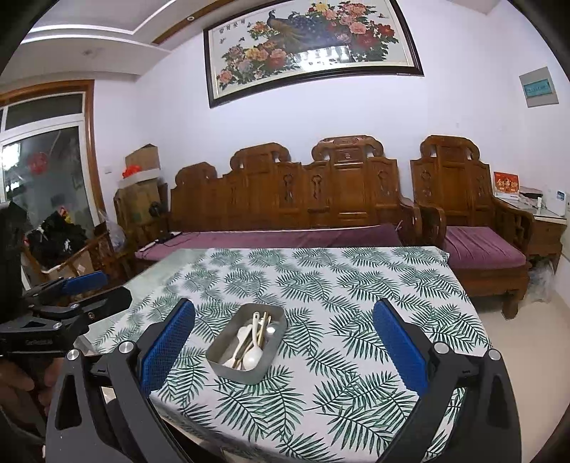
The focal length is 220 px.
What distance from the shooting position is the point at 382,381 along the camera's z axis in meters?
0.326

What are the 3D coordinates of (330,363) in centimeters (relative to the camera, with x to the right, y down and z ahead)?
(9.8, 25.6, 39.9)

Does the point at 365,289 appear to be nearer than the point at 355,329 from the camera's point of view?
No

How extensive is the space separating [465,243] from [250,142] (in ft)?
5.626

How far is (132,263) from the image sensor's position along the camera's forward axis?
170.0 cm

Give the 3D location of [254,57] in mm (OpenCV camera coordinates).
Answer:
(-245, -1555, 1378)

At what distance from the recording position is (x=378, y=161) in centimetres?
137.9

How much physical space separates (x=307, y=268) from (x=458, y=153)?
1427mm

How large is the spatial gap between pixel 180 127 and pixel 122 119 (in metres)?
0.917

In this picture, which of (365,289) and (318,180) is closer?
(365,289)

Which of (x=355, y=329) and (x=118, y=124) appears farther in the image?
(x=118, y=124)

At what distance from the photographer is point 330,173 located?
59.85 inches

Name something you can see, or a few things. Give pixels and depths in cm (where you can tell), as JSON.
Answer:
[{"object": "white spoons", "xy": [252, 357], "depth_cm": 39.9}, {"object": "side table", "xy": [545, 221]}]

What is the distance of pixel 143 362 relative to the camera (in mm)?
63

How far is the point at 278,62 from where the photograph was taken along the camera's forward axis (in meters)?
1.350

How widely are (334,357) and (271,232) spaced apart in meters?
1.290

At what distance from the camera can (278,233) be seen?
5.209 feet

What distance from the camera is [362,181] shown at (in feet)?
4.736
